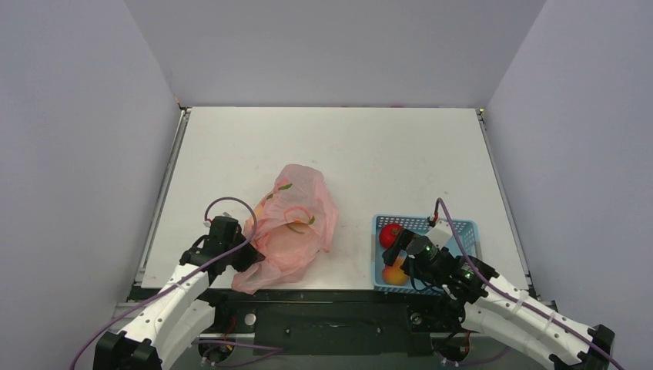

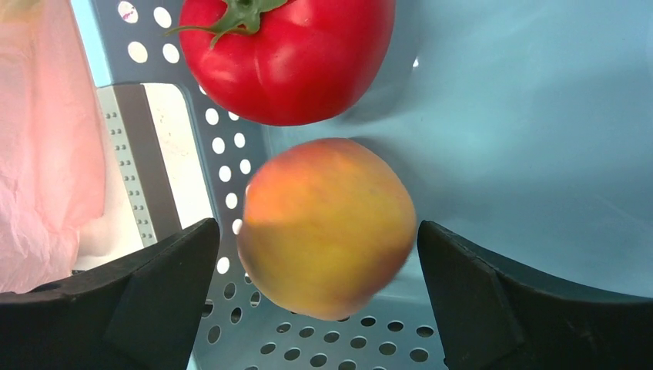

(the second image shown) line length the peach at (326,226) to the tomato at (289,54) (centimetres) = 6.1
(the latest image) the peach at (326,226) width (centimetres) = 7.2
